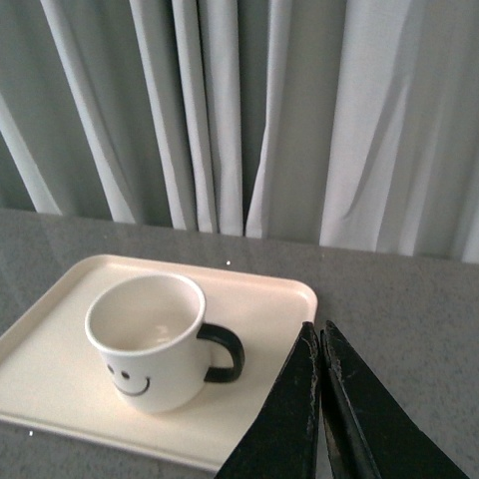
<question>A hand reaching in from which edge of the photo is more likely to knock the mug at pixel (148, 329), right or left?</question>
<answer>left</answer>
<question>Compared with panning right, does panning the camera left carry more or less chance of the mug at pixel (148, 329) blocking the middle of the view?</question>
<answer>more</answer>
